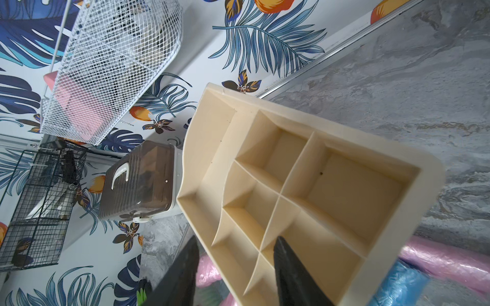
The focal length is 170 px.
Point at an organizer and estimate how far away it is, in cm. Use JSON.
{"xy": [352, 190], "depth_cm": 13.2}
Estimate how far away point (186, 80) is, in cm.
49.6
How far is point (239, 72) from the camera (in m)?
0.49
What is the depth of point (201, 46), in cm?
41.0
